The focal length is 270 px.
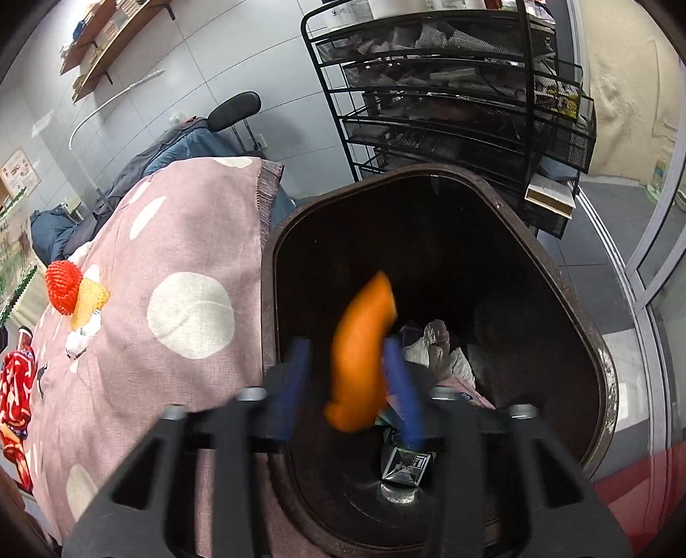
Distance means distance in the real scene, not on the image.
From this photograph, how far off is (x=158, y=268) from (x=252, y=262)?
8.7 centimetres

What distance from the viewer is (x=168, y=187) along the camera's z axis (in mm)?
288

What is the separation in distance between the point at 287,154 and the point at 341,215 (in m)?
1.201

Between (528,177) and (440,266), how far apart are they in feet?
0.766

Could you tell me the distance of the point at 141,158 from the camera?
788 mm

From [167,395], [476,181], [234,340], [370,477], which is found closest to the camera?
[167,395]

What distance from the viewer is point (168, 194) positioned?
0.866 feet

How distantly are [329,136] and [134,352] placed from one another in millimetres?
1275

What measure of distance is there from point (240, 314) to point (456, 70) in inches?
18.13

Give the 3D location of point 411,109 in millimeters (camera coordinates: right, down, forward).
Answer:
(142, -355, 462)

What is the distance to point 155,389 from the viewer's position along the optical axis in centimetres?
10.9

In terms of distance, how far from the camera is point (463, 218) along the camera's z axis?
9.47 inches

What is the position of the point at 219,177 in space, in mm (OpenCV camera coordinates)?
(-157, -129, 296)

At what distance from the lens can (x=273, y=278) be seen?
21.1cm

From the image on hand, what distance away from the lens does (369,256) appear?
1.025 feet

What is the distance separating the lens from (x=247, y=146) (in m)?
1.184

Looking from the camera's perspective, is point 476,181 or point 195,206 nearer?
point 476,181

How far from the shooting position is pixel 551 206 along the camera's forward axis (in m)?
0.319

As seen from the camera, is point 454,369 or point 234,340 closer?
point 234,340

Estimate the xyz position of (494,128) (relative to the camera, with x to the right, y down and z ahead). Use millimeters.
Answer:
(269, -267, 363)

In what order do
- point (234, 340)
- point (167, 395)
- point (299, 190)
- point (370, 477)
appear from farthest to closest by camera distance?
point (299, 190) > point (370, 477) > point (234, 340) > point (167, 395)

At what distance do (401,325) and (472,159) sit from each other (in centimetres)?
33.5

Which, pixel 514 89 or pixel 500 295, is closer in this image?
pixel 500 295
